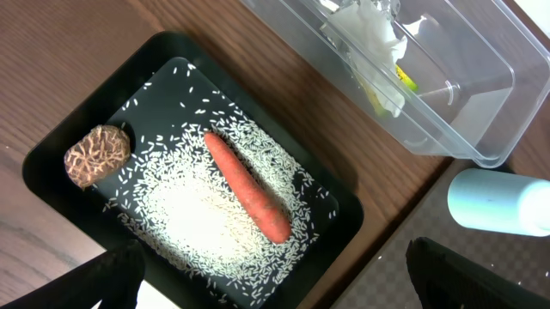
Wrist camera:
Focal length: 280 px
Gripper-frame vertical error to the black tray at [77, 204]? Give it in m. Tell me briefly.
The gripper should go 0.087 m down.
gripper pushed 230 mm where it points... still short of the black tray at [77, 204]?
no
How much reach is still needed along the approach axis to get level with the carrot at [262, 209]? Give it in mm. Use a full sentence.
The along-axis distance from the fingertips to the carrot at [262, 209] works out to 154 mm.
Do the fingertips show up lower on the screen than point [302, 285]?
No.
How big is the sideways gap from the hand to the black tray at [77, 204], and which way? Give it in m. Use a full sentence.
For the fingers to line up with the black tray at [77, 204], the hand should shift 0.190 m to the left.
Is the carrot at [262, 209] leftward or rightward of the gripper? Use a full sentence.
With the gripper as reference, the carrot at [262, 209] sits to the left.
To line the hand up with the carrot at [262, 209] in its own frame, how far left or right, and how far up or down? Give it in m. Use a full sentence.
The gripper should go 0.013 m to the left and 0.098 m down.
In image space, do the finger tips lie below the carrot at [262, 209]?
Yes.
